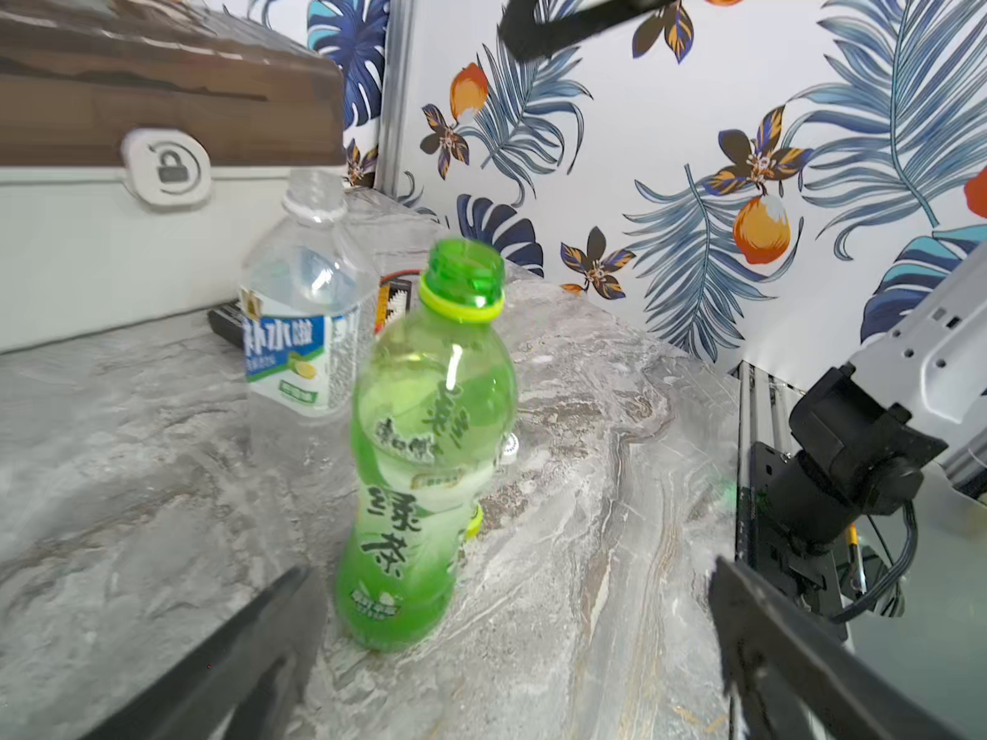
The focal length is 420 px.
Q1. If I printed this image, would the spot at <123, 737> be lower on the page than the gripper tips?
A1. yep

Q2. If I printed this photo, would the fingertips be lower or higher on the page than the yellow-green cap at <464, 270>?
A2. lower

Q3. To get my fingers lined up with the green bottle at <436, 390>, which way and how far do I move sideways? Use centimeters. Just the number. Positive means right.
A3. -3.2

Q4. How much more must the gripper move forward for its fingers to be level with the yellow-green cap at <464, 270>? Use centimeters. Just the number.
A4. 8.7

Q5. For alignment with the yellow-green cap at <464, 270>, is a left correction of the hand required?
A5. yep

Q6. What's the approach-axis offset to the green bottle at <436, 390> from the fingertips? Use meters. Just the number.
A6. 0.072

